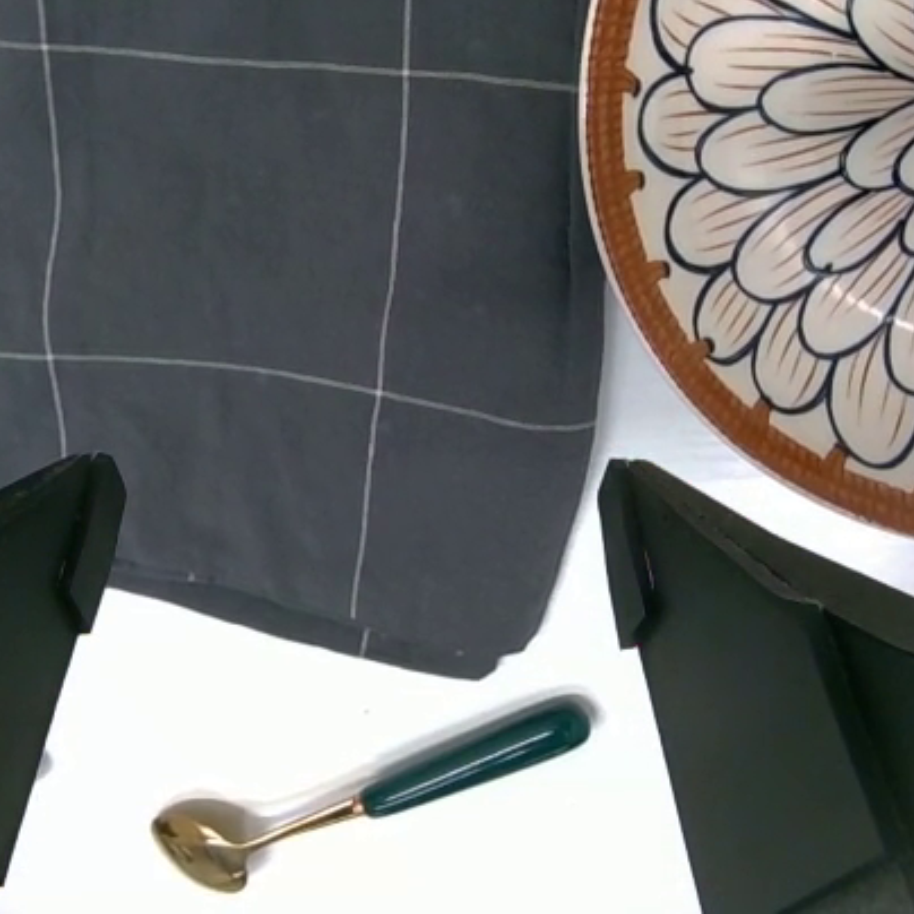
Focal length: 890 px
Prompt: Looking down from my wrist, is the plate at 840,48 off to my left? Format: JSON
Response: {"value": false}

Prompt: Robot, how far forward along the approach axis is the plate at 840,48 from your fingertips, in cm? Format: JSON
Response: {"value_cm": 10.3}

